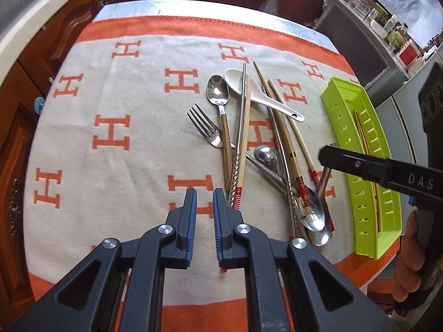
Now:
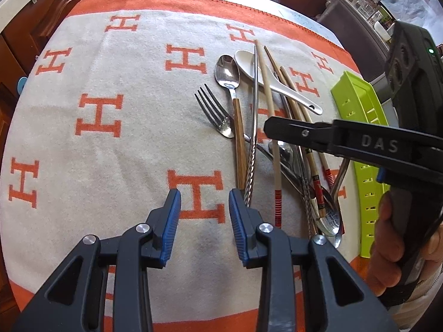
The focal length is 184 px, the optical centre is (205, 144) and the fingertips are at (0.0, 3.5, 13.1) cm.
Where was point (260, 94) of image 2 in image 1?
[246, 108]
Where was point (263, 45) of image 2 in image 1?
[252, 60]
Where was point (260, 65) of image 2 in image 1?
[247, 82]
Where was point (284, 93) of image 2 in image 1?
[269, 105]
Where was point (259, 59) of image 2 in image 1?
[246, 76]
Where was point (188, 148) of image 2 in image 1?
[183, 157]
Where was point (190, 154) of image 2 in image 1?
[186, 162]
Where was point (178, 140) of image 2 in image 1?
[176, 151]
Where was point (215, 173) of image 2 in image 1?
[207, 177]
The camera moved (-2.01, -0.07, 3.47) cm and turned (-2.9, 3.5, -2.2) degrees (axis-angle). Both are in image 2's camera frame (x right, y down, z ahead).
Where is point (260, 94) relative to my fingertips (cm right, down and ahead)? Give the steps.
In image 1: (246, 108)
Lens distortion: small
Corrected for the turn = (246, 108) rotated by (2.9, -3.5, 2.2) degrees = (236, 100)
Parallax in x = 236 − 260 = -24 px
Pixels from centre = 236 − 205 = 31 px
Depth = (focal length × move right − pixels from centre × move ahead) ÷ parallax = (184 × (-2.01) − 31 × 3.47) ÷ (-24) = (-369.84 − 107.57) ÷ (-24) = -477.41 ÷ (-24) = 19.9 cm
Right of the camera ≈ 6.3 cm
Down from the camera ≈ -5.6 cm
From the fingertips = (right, down, depth) − fingertips = (6.3, -5.6, 19.9) − (0.0, 3.5, 13.1) = (6.3, -9.1, 6.8) cm
Between the fingers? no
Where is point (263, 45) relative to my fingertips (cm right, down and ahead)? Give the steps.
In image 1: (252, 60)
Lens distortion: too large to triangulate
Depth ≈ 23.7 cm
Right of the camera ≈ 8.8 cm
Down from the camera ≈ -14.7 cm
From the fingertips = (right, down, depth) − fingertips = (8.8, -14.7, 23.7) − (0.0, 3.5, 13.1) = (8.8, -18.2, 10.6) cm
Between the fingers? no
